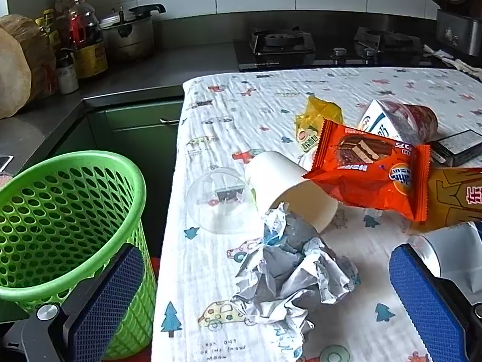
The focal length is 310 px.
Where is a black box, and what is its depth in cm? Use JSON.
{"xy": [460, 147], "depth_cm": 37.9}
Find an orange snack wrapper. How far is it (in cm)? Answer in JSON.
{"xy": [373, 167], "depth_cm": 24.0}
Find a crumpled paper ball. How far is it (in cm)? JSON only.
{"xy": [289, 277], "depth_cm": 21.4}
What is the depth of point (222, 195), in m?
0.34
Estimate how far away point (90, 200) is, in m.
0.44
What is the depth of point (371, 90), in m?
0.62
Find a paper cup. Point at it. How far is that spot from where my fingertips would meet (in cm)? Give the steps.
Where the fingertips would meet: at (266, 239), depth ≈ 13.1 cm
Paper cup: at (289, 187), depth ≈ 24.9 cm
Forward = object depth − fingertip depth = 24.9 − 13.1 = 11.8 cm
Right of the fingertips ≈ 1.9 cm
Down from the fingertips ≈ -1.2 cm
Total distance = √(forward² + right² + down²) = √(11.8² + 1.9² + (-1.2)²) = 12.0 cm
